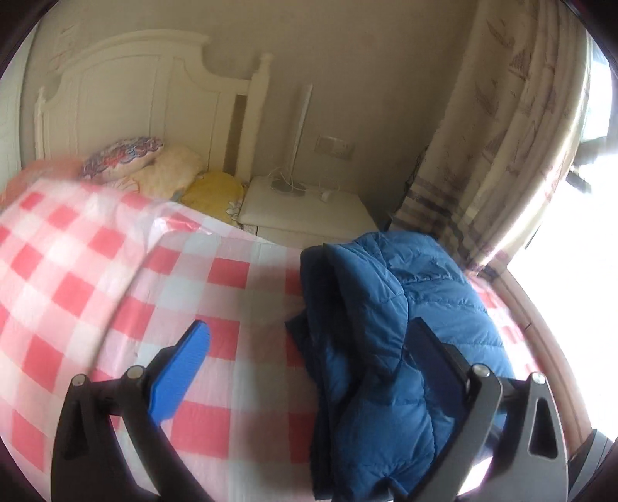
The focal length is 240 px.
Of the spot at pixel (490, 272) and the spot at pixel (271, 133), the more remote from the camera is the spot at pixel (271, 133).
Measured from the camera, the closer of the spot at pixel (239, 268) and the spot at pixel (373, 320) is the spot at pixel (373, 320).
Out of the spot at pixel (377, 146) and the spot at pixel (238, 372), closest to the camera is the spot at pixel (238, 372).
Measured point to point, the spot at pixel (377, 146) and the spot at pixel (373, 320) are 1.036 m apart.
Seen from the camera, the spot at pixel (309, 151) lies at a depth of 1.002 m.
